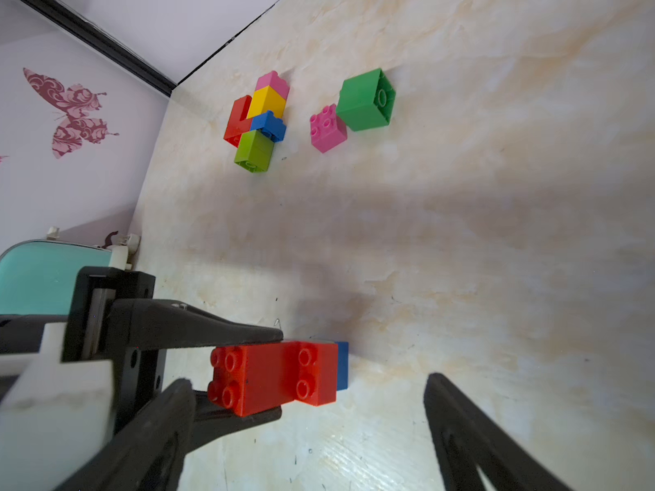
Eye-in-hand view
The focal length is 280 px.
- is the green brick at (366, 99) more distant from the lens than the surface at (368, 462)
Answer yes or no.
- Yes
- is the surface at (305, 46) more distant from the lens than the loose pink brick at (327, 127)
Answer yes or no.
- Yes
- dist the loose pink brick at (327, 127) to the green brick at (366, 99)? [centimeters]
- ~4.7 centimeters
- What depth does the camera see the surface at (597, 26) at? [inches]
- ~7.0 inches
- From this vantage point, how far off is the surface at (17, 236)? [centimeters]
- ~52.6 centimeters
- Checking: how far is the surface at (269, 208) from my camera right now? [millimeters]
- ~328 millimeters
